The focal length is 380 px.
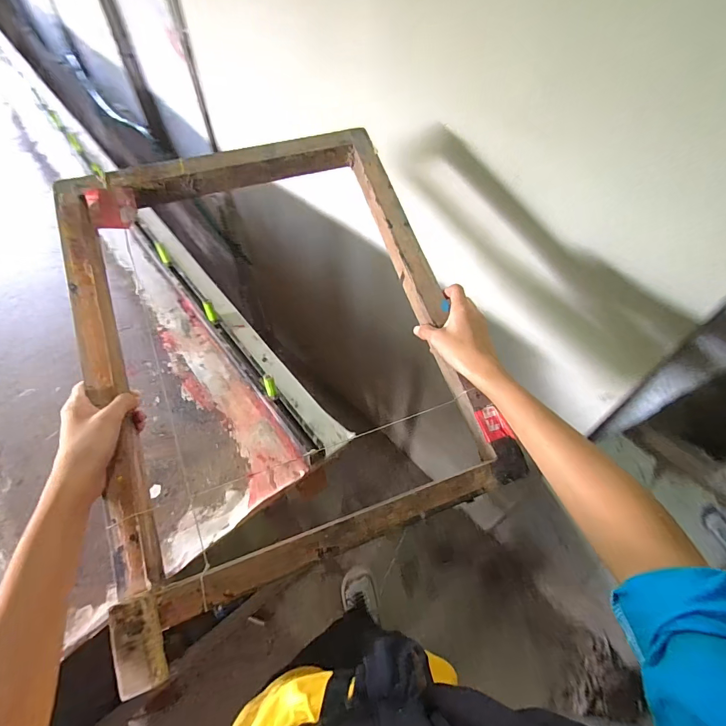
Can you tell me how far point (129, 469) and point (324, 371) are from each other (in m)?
1.20

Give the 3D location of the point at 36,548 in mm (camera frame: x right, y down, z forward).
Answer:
(-246, 140, 288)

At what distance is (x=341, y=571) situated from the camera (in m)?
1.20

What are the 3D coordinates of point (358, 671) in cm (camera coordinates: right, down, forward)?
(-0.5, 32.6, 40.4)

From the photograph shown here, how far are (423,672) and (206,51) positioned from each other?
1306 mm

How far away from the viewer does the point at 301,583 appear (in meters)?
1.19

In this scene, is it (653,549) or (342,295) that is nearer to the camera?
(653,549)

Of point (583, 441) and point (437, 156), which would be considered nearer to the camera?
point (583, 441)

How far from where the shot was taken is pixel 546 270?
63.0 cm

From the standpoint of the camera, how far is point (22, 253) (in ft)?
2.69

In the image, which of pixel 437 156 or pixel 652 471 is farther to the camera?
pixel 652 471

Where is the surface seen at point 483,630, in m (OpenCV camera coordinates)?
(0.351, 0.777, 1.112)

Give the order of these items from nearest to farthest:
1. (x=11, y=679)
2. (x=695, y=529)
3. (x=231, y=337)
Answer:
(x=11, y=679) < (x=231, y=337) < (x=695, y=529)

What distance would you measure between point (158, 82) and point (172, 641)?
1837mm

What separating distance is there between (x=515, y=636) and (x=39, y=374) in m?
1.31

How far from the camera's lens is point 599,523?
0.32 metres

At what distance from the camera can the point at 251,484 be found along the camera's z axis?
1.686ft

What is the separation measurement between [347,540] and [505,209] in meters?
0.56

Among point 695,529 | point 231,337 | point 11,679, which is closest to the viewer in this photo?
point 11,679

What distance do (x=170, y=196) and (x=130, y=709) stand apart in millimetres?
1241

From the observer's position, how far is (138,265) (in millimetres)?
756

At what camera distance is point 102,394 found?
388 mm

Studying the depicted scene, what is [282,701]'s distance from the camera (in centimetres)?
38.8
